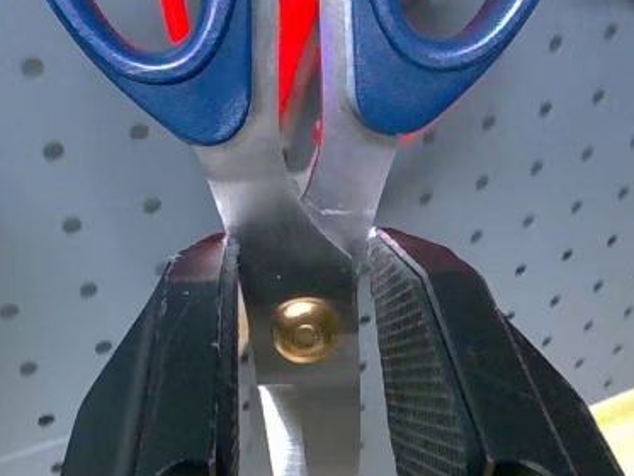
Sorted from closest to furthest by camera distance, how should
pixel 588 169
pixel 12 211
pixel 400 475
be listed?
1. pixel 400 475
2. pixel 12 211
3. pixel 588 169

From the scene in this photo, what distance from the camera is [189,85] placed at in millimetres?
84

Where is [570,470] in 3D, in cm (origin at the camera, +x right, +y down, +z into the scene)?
(2.3, 2.1, 6.4)

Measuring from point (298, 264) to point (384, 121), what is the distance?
0.083 ft

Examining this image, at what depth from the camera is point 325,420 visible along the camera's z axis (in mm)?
111

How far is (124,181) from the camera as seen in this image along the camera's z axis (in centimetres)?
20.6

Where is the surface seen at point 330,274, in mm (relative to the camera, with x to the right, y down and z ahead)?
(2, 5, 101)

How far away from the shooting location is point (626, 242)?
1.033 ft

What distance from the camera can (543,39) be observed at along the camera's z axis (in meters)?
0.234

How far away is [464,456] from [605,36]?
0.220m

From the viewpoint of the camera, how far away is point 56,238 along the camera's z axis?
0.207m

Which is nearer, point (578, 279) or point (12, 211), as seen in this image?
point (12, 211)

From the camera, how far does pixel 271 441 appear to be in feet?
0.364

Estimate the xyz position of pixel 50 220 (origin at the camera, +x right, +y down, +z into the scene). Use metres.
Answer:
(-0.083, -0.006, 0.202)

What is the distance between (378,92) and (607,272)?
0.882ft

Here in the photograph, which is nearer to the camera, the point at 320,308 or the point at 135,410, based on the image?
the point at 135,410

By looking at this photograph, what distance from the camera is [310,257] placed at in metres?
0.099

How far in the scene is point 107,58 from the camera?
0.079 metres

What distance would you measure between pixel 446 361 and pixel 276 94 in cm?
3.9

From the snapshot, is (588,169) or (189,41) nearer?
(189,41)

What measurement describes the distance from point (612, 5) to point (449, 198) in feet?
0.284

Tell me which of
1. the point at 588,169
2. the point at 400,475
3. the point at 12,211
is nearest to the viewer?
the point at 400,475

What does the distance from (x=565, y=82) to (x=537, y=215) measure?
0.185 feet
